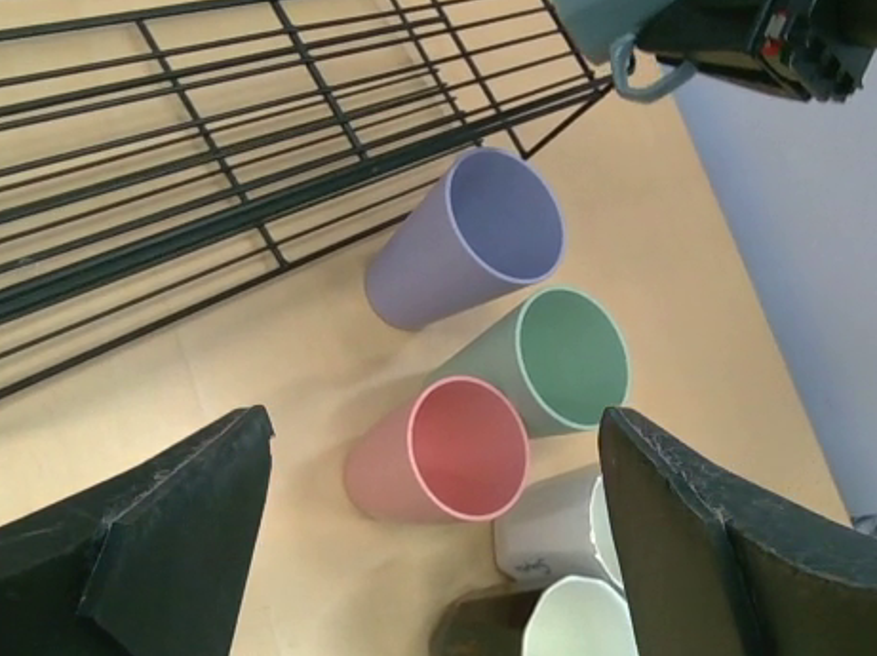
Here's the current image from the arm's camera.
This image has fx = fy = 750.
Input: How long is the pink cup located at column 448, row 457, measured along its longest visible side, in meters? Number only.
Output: 0.105
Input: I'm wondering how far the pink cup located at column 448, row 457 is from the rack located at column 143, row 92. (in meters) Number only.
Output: 0.297
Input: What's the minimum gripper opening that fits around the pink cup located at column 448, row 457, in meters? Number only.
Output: 0.074
